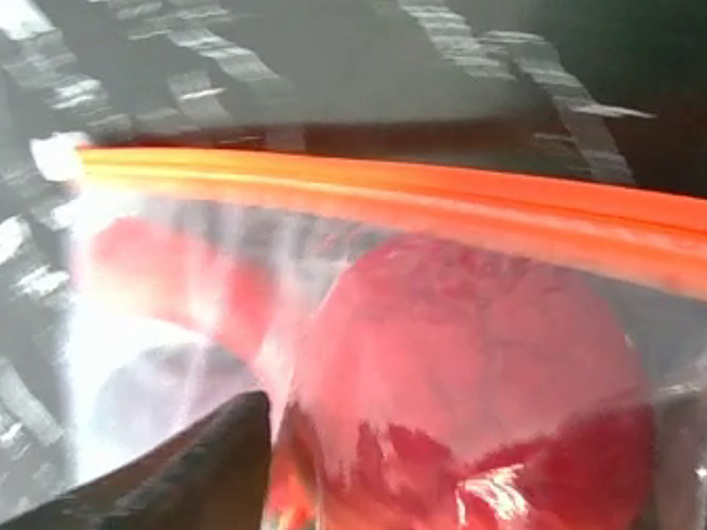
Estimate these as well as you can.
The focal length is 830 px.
* **the spot at pixel (19, 255) range from camera:** 37.3 centimetres.
* **the spot at pixel (440, 89) range from camera:** 18.8 centimetres.
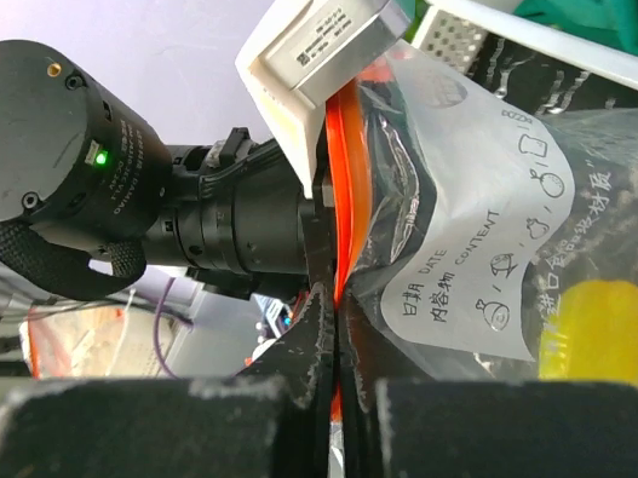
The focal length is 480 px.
* **the spot at pixel (116, 276) range from camera:** 20.0 centimetres.
* **the spot at pixel (177, 104) range from camera:** 73.8 centimetres.
